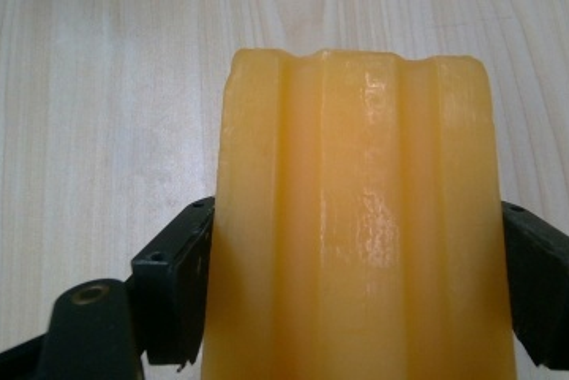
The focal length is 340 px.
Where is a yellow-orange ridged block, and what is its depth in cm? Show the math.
Location: (357, 293)
Edges: (215, 215), (500, 215)
Span in pixels = 500 - 215 = 285 px
Actual span: about 6.5 cm
Depth = focal length * actual span / span in pixels = 340 * 6.5 / 285 = 7.8 cm
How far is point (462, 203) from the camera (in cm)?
7.7
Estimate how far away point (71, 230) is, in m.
0.172
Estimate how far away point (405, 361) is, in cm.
7.1
